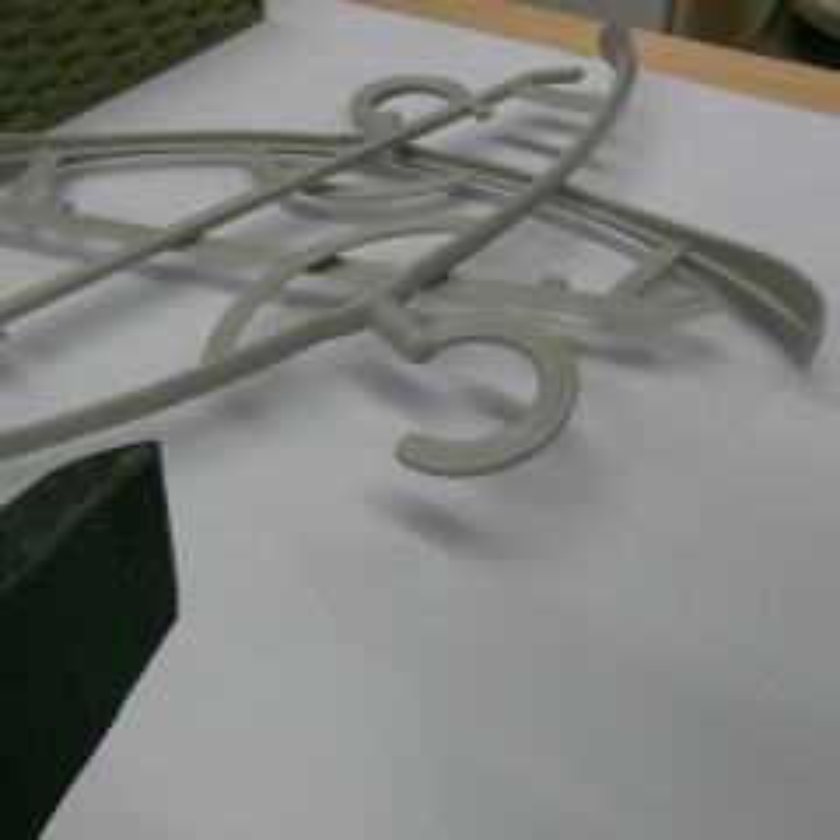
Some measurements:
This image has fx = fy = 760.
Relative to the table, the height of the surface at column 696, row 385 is 0.0 inches.
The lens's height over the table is 7.6 inches.
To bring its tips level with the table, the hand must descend 4.1 inches.
